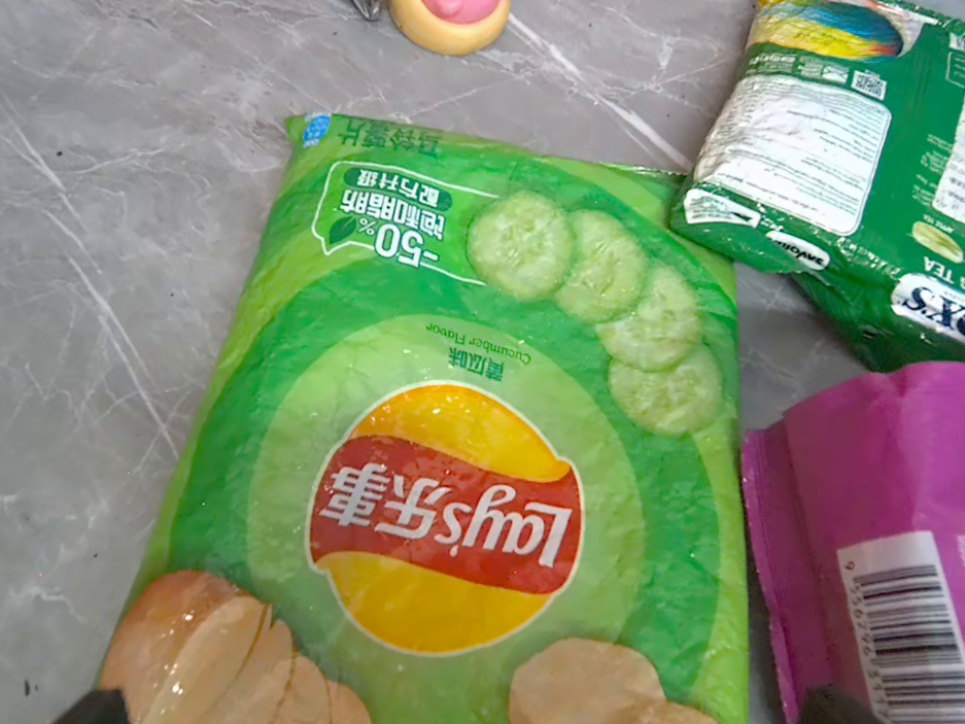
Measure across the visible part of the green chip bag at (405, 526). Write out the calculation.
Actual span: about 16.5 cm
Opposite edges: (165, 500), (744, 563)
Apparent span = sqrt((744 - 165)^2 + (563 - 500)^2) = 582 px
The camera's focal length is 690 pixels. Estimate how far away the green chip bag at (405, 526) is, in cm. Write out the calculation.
Depth = focal length * actual span / apparent span = 690 * 16.5 / 582 = 19.6 cm
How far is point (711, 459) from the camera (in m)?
0.213
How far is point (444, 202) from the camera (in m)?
0.244
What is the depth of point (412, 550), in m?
0.201
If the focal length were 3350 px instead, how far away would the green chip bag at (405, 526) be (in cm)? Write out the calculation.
Depth = focal length * actual span / apparent span = 3350 * 16.5 / 582 = 95.0 cm
